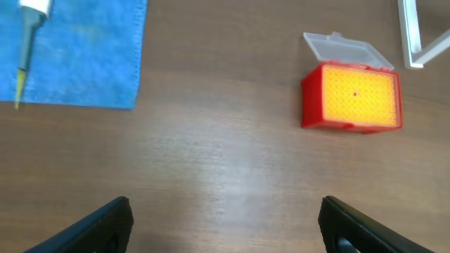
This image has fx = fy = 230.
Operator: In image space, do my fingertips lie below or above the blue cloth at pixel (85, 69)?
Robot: below
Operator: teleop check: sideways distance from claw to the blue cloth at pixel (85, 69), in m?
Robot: 0.203 left
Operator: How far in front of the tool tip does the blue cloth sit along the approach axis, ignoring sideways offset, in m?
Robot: 0.234
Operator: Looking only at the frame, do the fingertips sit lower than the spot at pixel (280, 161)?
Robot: yes
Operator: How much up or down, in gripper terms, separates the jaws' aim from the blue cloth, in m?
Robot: 0.005 up
